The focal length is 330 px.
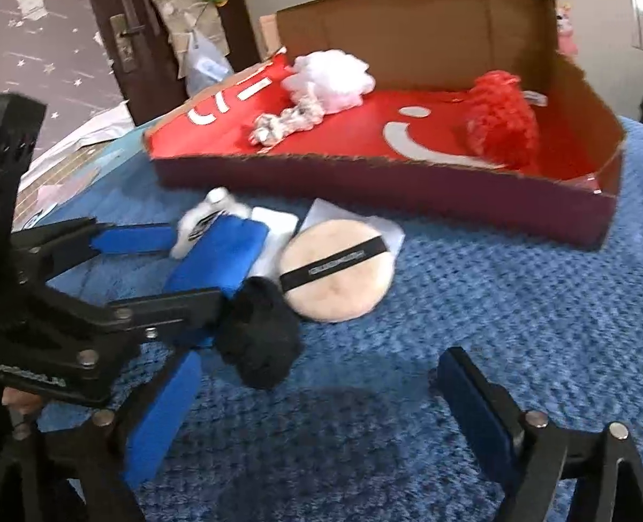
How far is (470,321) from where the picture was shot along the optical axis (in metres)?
0.129

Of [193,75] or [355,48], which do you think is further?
[193,75]

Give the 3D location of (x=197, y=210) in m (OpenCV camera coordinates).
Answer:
(-0.090, -0.037, 0.225)

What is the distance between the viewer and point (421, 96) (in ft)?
1.117

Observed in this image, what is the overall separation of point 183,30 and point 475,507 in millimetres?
1540

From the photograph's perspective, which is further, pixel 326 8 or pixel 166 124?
pixel 326 8

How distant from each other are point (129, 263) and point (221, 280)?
0.359ft

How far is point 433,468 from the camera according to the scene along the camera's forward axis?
90mm

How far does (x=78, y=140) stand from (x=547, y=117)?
122.7 cm

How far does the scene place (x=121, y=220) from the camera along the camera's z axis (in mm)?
267

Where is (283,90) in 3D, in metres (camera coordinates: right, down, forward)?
(-0.048, -0.219, 0.379)

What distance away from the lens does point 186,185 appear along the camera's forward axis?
10.77 inches

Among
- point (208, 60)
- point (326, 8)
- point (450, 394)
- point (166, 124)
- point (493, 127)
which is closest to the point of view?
point (450, 394)

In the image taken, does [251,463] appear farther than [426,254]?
No

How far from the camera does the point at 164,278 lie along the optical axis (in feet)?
0.637

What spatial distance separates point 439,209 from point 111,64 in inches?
49.93

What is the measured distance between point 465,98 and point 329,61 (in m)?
0.160

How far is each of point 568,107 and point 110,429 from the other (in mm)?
331

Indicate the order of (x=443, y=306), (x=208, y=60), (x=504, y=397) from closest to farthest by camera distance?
1. (x=504, y=397)
2. (x=443, y=306)
3. (x=208, y=60)

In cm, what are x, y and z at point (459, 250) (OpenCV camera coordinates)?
(7.2, -0.6, 16.1)

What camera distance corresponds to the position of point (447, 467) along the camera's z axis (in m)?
0.089

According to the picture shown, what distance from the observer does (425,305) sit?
5.54 inches

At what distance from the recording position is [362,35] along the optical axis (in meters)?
0.333
